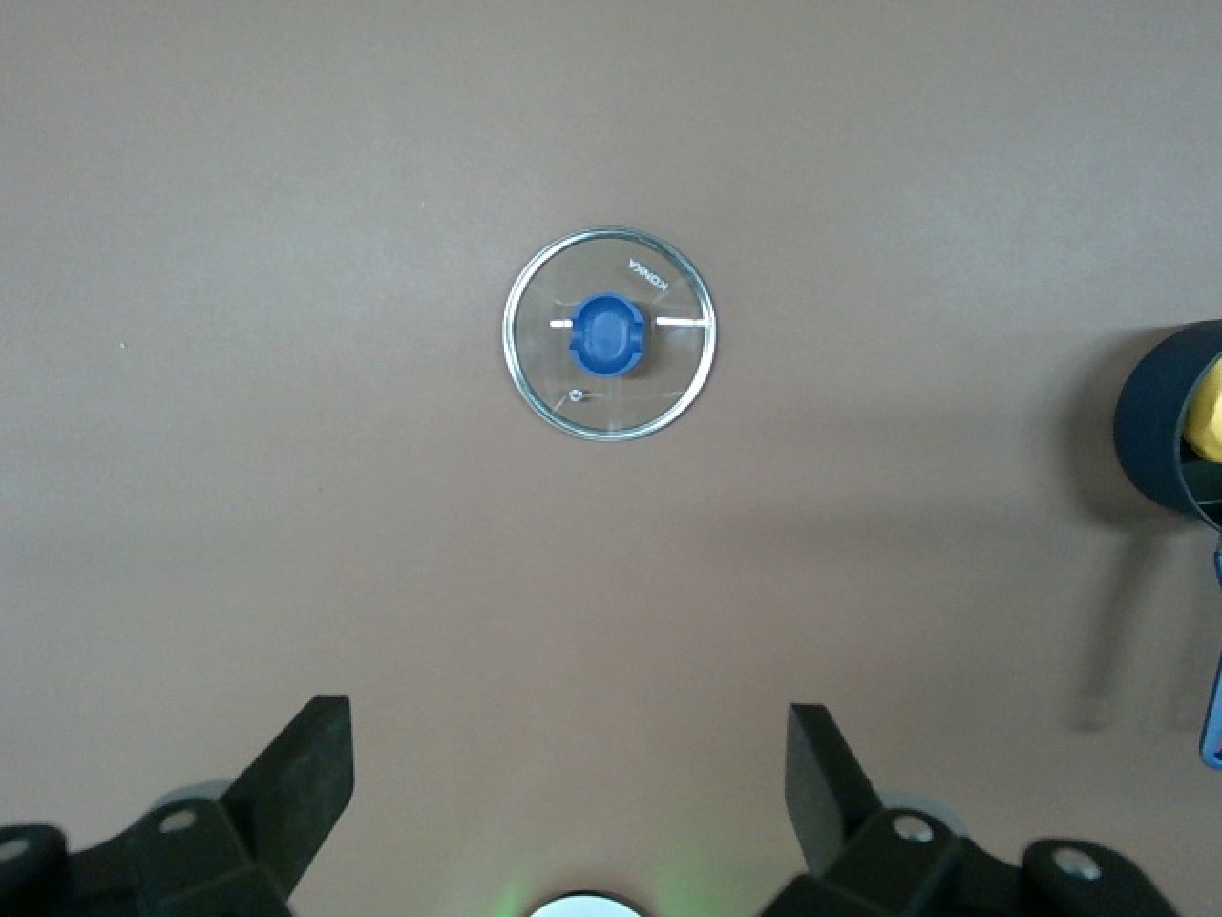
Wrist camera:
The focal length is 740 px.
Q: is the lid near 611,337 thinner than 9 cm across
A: no
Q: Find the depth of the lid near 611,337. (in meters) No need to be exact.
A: 0.55 m
